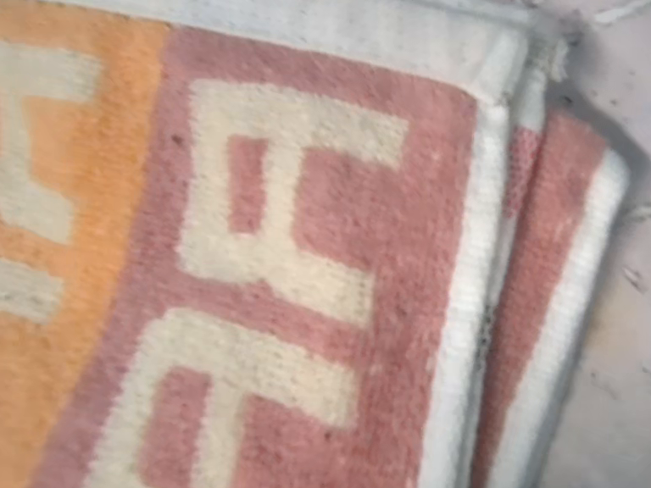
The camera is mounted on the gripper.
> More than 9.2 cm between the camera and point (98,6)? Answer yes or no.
Yes.
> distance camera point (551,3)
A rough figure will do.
12 cm.
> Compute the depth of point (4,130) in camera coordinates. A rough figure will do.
13 cm.
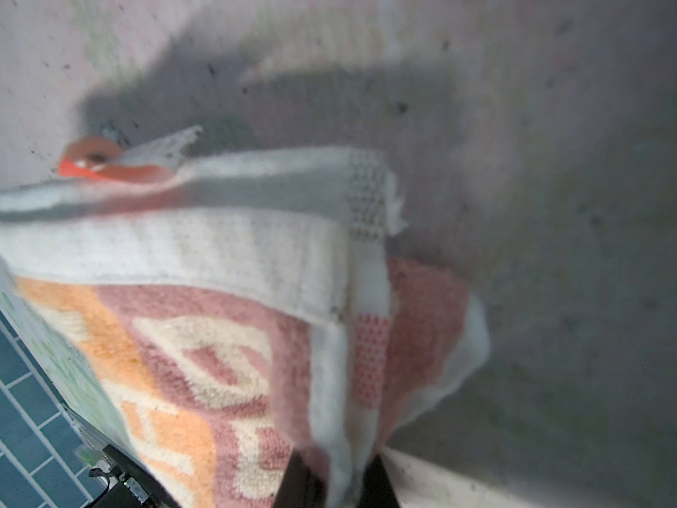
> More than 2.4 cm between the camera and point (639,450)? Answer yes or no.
Yes.
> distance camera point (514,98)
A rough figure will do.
4 cm.
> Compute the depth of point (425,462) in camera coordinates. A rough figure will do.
8 cm.
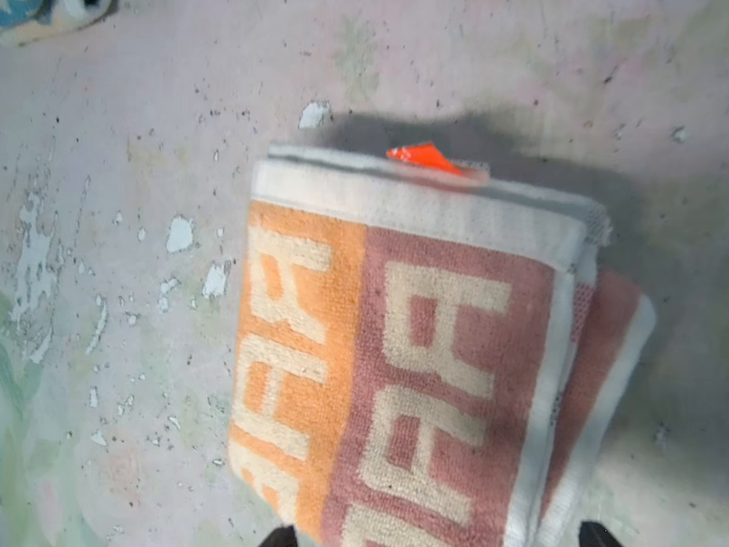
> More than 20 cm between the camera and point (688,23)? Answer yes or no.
No.
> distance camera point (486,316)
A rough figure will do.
11 cm.
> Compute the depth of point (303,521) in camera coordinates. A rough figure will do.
15 cm.
